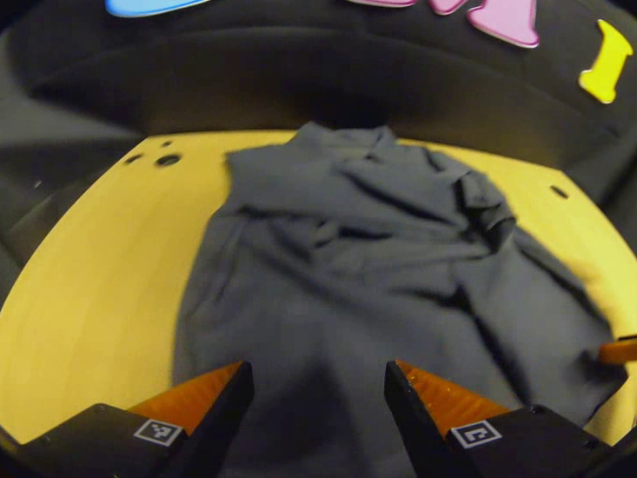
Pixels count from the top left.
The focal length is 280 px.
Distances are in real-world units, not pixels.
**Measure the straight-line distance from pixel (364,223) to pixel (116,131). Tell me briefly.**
Approximately 63.4 cm.

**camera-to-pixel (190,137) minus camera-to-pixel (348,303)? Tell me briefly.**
By about 29.6 cm.

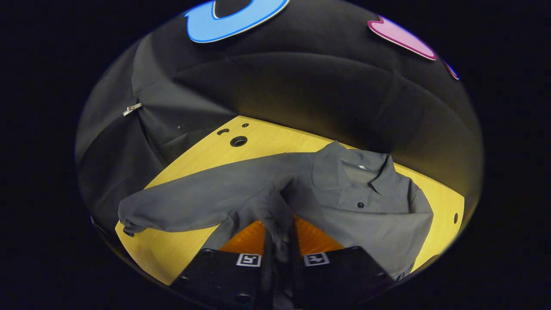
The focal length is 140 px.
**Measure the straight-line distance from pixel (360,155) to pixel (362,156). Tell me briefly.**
Approximately 0.4 cm.

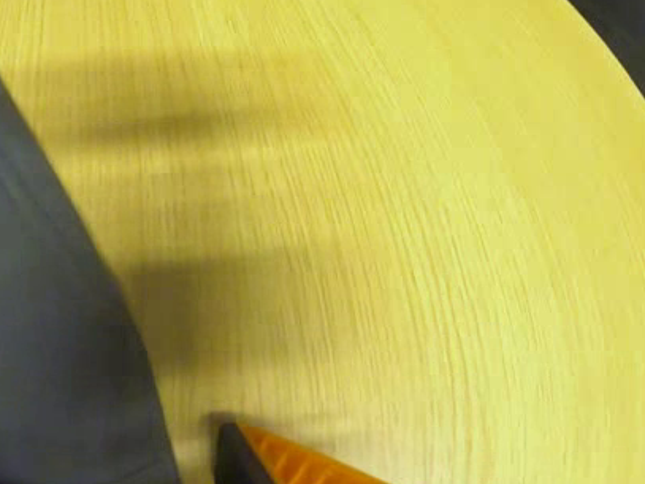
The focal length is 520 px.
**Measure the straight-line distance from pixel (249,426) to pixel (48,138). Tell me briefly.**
Approximately 15.0 cm.

